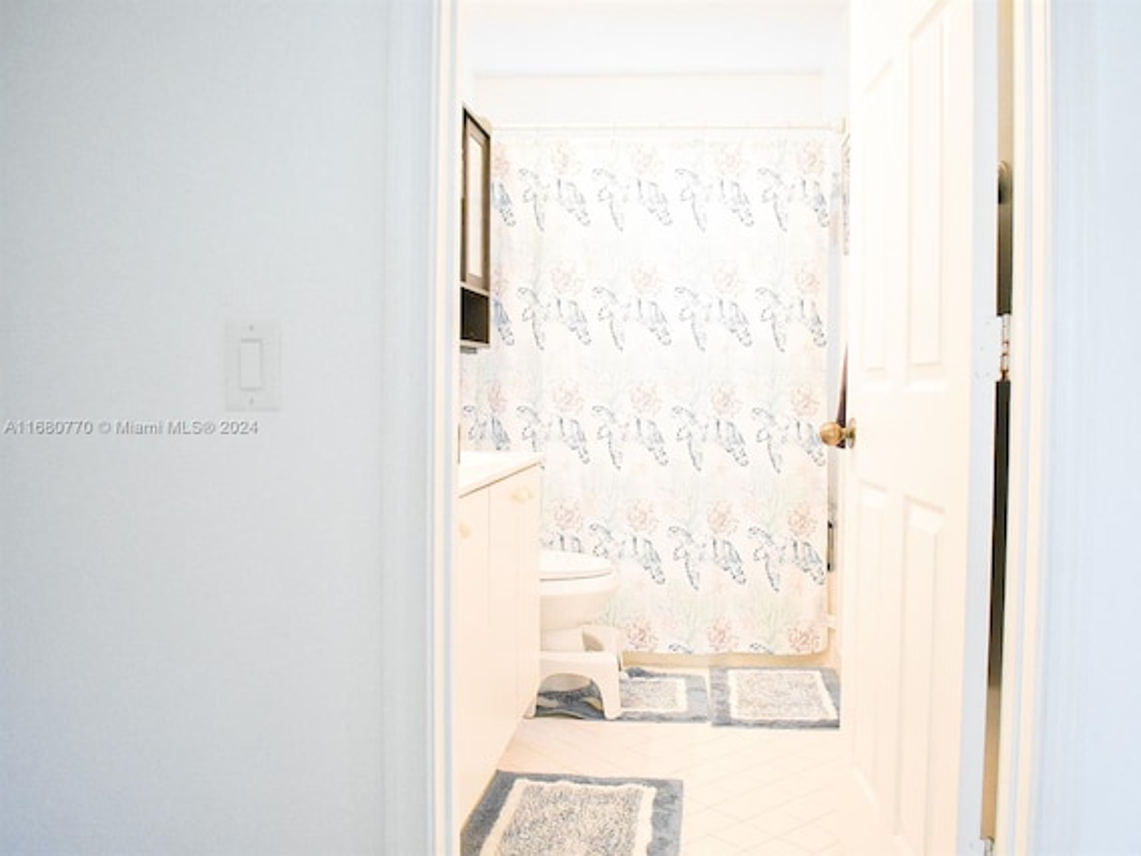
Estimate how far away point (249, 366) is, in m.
1.070
